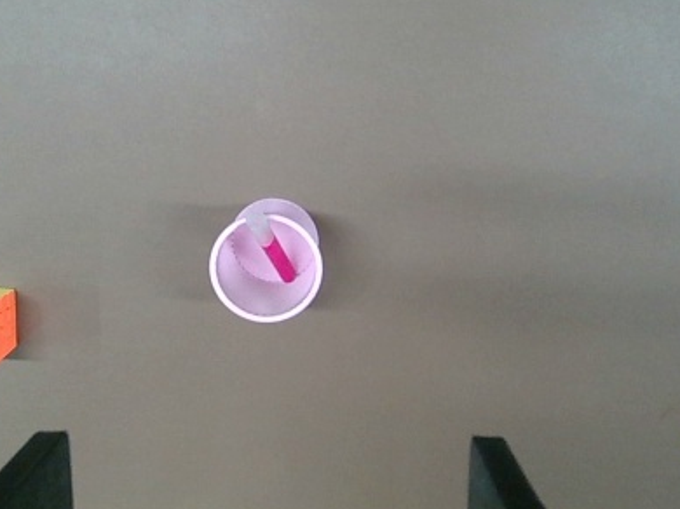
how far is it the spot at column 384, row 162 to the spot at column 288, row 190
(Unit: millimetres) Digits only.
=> 92
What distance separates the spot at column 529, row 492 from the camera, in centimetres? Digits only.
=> 12.7
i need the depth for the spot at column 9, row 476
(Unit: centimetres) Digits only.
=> 12.8
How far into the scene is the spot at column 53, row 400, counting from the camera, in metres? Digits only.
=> 0.668
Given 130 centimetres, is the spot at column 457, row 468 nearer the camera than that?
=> Yes
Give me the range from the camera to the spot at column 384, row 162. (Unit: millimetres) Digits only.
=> 618
